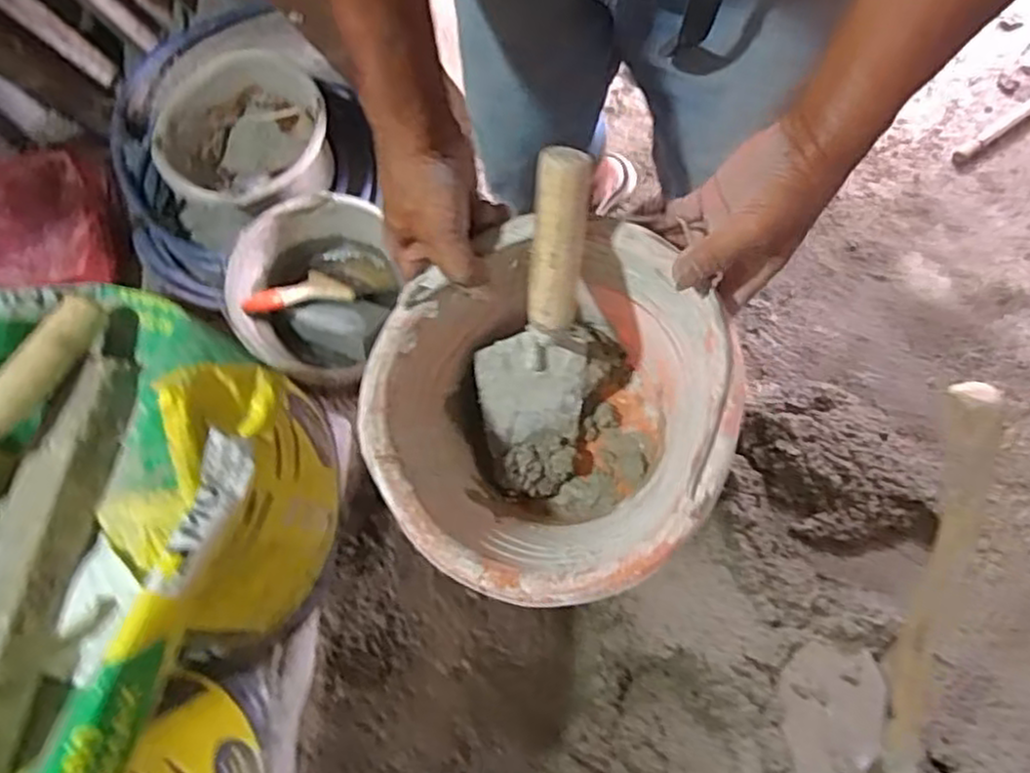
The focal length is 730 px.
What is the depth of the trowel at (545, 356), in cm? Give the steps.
Endpoints: (543, 151), (535, 458)
Actual size: about 22.5 cm
Size in the image = sqrt((543 - 535)^2 + (458 - 151)^2) = 307 px
Distance from the camera = focal length * actual size / size in the image = 730 * 22.5 / 307 = 53.5 cm
